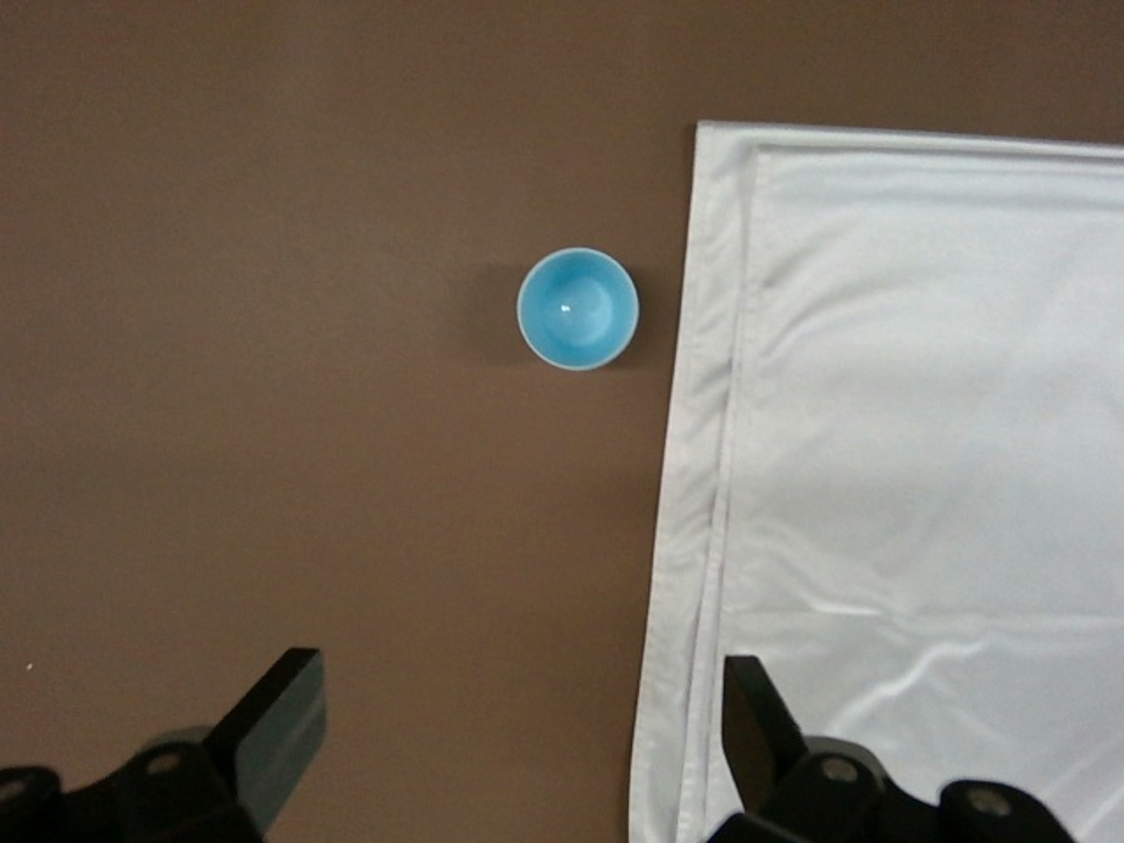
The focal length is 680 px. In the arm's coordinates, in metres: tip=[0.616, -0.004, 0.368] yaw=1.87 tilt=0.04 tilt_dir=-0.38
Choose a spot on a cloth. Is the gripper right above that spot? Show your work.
Cloth: at (891, 496)
Where the gripper would land: (566, 452)
Error right in the picture ≈ 0.252 m
Error up in the picture ≈ -0.039 m
Picture right, in the arm's axes = (cos(yaw), sin(yaw)) = (cos(1.87), sin(1.87)) = (-0.295, 0.956)
Picture up, in the arm's axes = (-sin(yaw), cos(yaw)) = (-0.956, -0.295)
Move = error right * picture right + error up * picture up = 0.252 * (-0.295, 0.956) + (-0.039) * (-0.956, -0.295) = (-0.037, 0.252) m
New position = tip + move = (0.616, -0.004) + (-0.037, 0.252) = (0.579, 0.248) m
Distance to move = sqrt((-0.037)^2 + 0.252^2) = 0.255 m
Lined up (within 0.02 m)? 0.255 >= 0.02, so no
